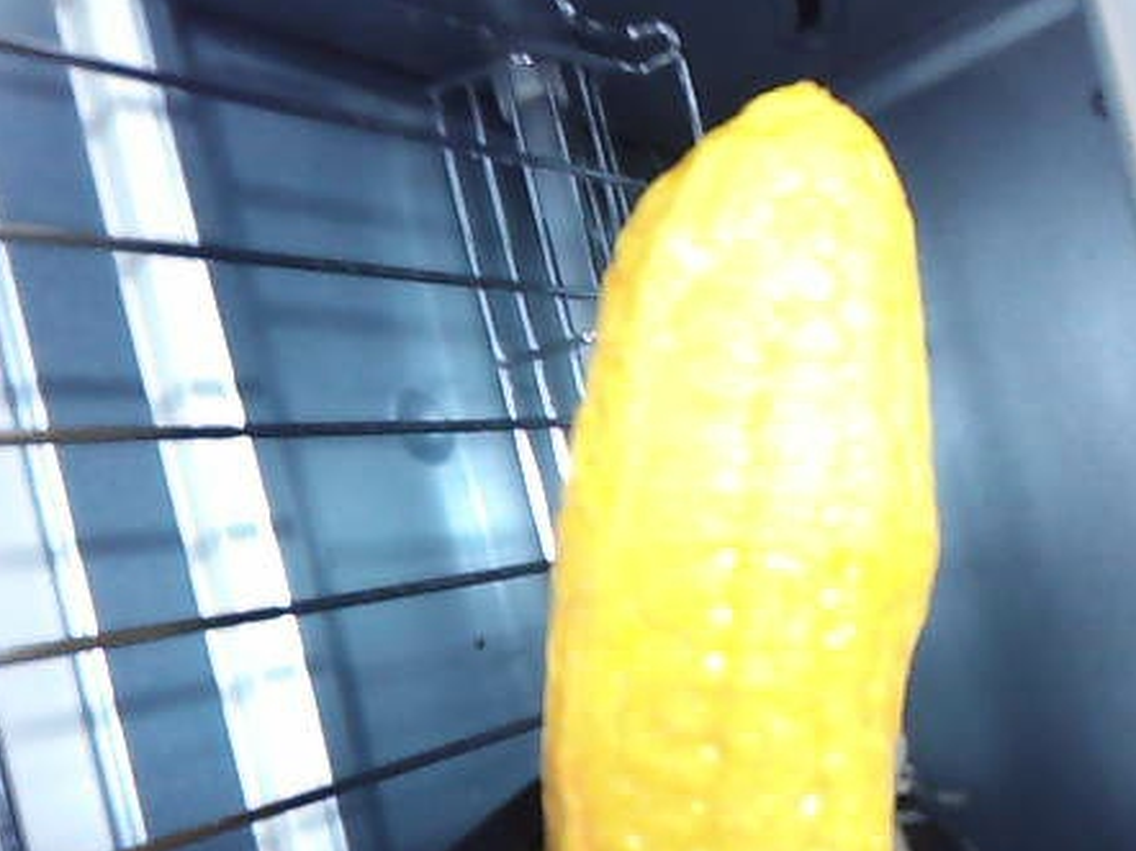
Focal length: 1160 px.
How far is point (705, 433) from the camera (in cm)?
9.7
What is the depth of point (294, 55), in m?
0.245
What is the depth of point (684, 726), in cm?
9.6
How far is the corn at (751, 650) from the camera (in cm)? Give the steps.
Actual size: about 3.3 cm
Edges: (547, 635), (911, 662)
Apparent size = sqrt((911 - 547)^2 + (662 - 635)^2) = 365 px
Depth = focal length * actual size / apparent size = 1160 * 3.3 / 365 = 10.5 cm
